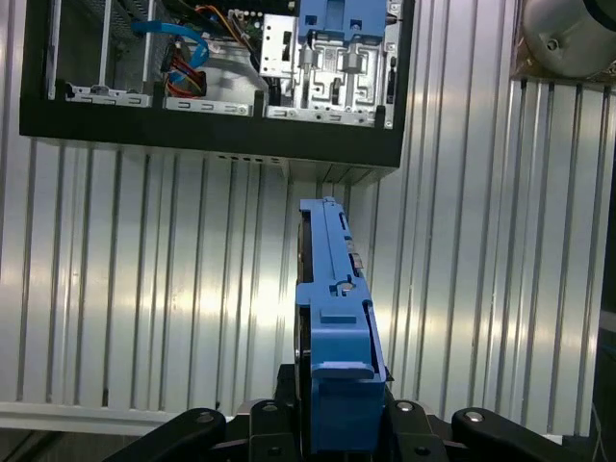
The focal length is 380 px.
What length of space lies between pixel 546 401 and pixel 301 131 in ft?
1.71

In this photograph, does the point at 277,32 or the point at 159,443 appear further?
the point at 277,32

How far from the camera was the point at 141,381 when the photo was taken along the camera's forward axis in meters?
0.53

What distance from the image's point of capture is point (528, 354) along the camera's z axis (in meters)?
0.54

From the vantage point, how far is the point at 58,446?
1.785 ft

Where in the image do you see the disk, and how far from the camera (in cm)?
[332,319], 11.1 cm

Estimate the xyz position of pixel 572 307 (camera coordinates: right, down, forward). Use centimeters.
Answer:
(38.4, 10.4, 54.4)

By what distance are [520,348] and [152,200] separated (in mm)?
561

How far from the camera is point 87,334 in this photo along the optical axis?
0.53m

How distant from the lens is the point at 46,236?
524 millimetres

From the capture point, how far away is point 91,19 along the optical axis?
0.44 metres

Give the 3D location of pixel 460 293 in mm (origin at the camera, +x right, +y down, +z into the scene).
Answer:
(219, 82, 539)

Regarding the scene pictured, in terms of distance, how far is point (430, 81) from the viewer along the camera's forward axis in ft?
1.75

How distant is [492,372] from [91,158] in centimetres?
63.9

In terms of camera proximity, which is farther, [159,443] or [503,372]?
[503,372]

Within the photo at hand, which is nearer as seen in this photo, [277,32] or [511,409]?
[277,32]

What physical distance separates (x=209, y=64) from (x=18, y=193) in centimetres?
31.9

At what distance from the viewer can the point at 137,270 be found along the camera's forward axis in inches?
20.76
